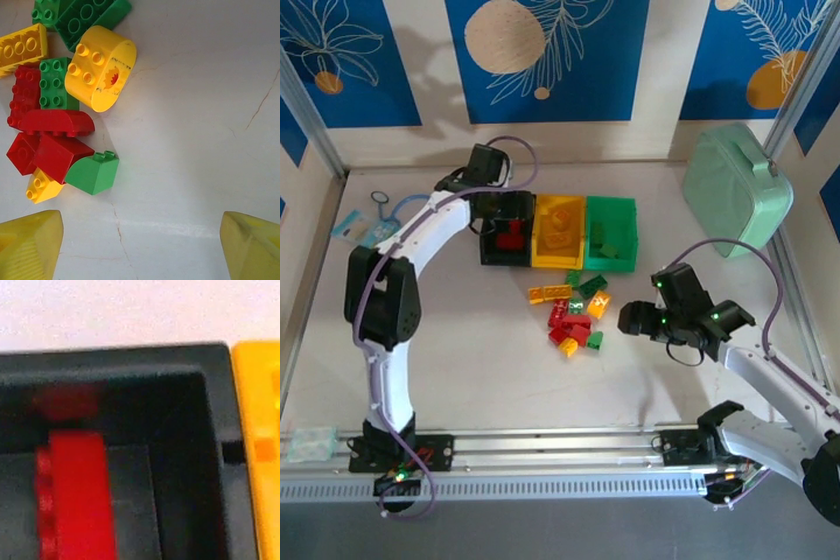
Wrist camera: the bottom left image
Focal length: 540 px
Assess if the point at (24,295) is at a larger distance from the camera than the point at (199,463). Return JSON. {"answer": true}
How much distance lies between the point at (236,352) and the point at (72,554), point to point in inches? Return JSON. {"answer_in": 3.2}
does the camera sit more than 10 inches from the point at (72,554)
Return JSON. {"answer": false}
